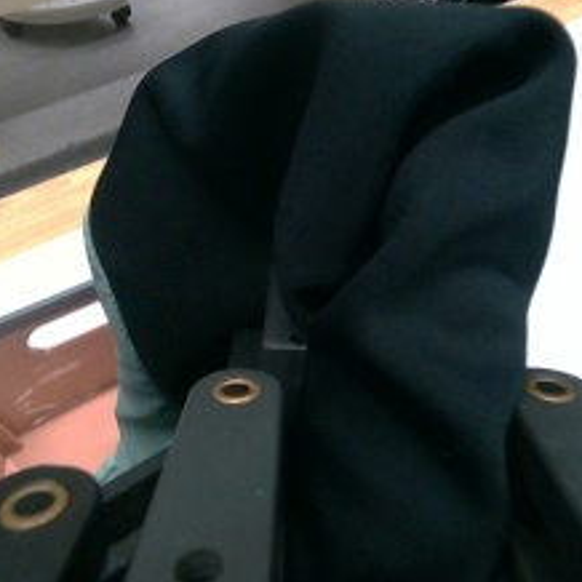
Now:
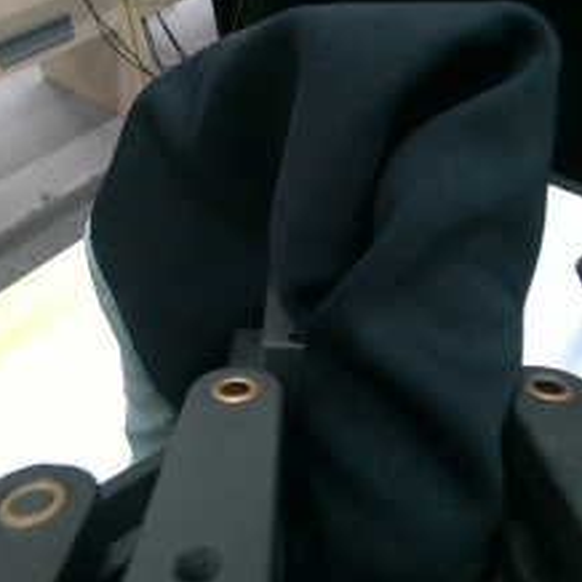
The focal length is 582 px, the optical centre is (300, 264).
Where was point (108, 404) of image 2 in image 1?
hidden
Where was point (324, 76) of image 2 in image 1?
moved
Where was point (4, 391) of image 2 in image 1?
hidden
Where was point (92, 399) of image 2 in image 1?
hidden
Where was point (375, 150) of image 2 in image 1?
moved
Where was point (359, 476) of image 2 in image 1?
on the gripper
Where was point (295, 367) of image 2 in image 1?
on the gripper
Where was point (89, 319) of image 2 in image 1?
hidden
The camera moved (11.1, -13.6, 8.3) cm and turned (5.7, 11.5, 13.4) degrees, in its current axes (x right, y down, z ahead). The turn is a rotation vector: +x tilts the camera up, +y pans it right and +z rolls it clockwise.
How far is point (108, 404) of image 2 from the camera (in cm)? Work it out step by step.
Same point in image 1: hidden, so can't triangulate
Estimated depth: about 41.6 cm
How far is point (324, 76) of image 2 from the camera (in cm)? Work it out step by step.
Same point in image 1: it moved, so can't triangulate
Estimated depth: about 7.8 cm
